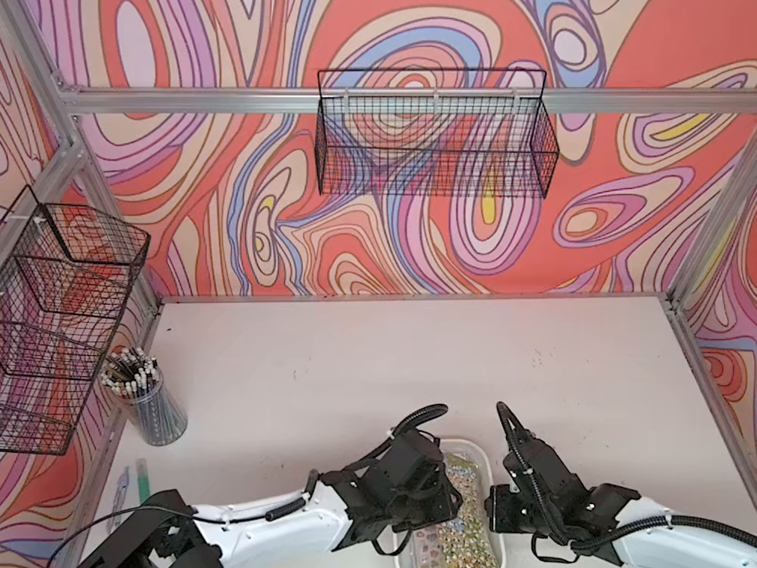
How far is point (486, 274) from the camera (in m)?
1.23
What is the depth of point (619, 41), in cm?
87.3
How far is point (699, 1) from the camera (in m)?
0.81
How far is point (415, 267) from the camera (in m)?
1.21
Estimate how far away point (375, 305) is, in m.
1.26
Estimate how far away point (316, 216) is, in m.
1.11
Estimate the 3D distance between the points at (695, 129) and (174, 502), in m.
1.02
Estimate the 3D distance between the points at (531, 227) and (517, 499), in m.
0.60
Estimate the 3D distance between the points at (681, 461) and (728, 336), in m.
0.29
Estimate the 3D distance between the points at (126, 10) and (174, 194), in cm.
32.0
